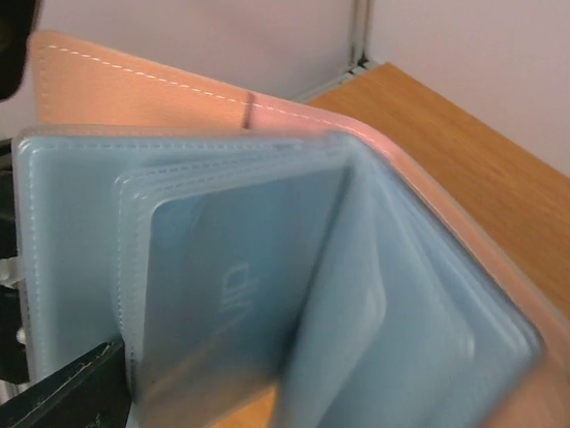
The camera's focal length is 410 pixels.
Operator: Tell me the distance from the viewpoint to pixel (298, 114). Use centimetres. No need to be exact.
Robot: around 9 cm
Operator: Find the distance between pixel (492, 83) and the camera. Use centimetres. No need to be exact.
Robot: around 60 cm
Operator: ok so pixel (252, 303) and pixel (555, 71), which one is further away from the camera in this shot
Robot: pixel (555, 71)
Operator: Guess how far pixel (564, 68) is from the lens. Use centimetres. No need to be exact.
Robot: around 50 cm
